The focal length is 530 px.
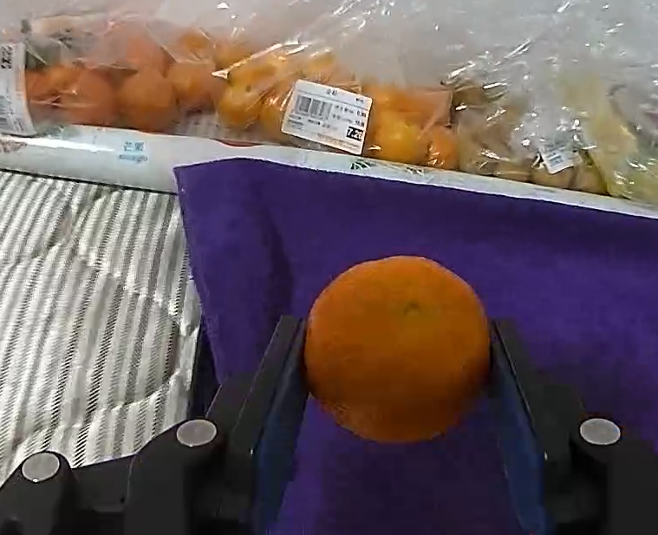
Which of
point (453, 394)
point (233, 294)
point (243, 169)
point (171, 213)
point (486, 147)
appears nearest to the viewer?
point (453, 394)

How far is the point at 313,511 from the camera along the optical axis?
0.624 feet

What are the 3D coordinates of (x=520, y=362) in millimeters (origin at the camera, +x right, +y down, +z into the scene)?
(35, 18, 94)

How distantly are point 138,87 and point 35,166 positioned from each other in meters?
0.085

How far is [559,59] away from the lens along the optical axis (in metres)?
0.331

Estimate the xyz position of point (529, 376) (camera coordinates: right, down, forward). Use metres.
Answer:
(0.035, 0.020, 0.090)

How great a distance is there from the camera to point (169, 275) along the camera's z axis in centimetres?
26.5

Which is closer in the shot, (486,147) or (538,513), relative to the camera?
(538,513)

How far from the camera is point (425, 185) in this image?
0.932 ft

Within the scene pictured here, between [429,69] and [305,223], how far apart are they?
15.4 centimetres

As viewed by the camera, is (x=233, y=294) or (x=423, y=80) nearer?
(x=233, y=294)

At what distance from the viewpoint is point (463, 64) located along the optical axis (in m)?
0.343

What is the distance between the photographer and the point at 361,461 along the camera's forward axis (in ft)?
0.682

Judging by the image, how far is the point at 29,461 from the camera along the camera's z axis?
0.239 ft

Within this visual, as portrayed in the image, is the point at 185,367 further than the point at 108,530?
Yes

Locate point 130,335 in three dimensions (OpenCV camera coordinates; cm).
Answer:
(-9.4, 3.3, 23.8)

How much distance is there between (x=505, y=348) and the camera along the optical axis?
9.9cm

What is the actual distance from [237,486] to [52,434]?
0.165 m

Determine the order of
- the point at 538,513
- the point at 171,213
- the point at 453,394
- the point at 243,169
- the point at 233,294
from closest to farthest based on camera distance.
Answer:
the point at 538,513, the point at 453,394, the point at 233,294, the point at 243,169, the point at 171,213

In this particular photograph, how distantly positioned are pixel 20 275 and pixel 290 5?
232mm

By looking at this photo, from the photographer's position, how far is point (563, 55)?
0.330 meters

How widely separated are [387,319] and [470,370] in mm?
19

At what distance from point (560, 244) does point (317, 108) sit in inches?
6.90
